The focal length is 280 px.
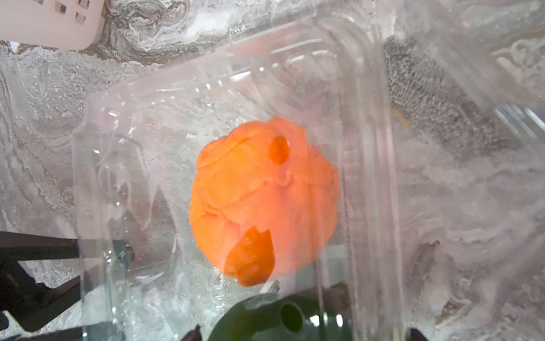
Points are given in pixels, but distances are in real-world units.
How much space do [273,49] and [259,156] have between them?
0.269 feet

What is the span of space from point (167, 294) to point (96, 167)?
112 millimetres

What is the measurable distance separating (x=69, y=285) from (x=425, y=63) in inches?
9.84

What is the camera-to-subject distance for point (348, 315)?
139 millimetres

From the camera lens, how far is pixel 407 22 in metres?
0.135

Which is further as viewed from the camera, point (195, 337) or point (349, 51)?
point (349, 51)

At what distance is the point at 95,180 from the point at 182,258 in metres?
0.101

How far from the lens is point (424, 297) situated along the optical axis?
124 mm

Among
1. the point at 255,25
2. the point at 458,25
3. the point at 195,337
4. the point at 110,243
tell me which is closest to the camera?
the point at 195,337

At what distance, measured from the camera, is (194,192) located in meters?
0.128

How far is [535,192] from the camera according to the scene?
0.108m

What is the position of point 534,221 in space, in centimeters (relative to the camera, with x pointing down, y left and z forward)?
(2.0, -11.1, 10.7)

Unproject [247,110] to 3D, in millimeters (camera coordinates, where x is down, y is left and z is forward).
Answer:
(-34, 14, 174)

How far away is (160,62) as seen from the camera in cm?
20.8

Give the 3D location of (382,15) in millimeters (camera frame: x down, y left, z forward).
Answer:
(-73, -56, 141)

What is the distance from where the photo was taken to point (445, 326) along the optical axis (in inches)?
4.71

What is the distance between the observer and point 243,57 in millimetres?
177

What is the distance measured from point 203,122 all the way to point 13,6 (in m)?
0.119

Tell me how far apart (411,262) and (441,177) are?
0.041 m

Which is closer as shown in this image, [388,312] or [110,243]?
[388,312]

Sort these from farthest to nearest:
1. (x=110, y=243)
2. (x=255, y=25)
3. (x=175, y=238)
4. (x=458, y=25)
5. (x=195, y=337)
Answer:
(x=110, y=243)
(x=175, y=238)
(x=255, y=25)
(x=458, y=25)
(x=195, y=337)

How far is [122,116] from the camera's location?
223 millimetres
